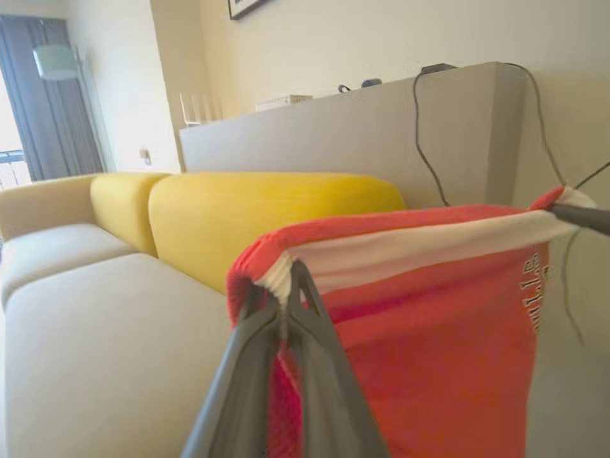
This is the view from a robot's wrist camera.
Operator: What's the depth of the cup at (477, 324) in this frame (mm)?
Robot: No cup visible
Operator: Could you estimate how far the pale ledge at (350, 126) is from the camera (mm)?
Robot: 921
